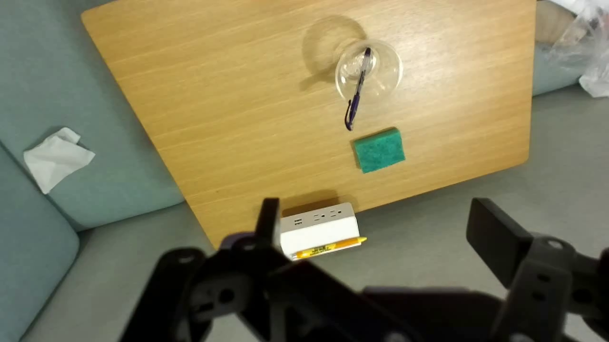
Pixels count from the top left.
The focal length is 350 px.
the white tissue at pixel <58, 157> width (real): 0.096 m.
width of the green sponge at pixel <379, 151>: 0.081 m.
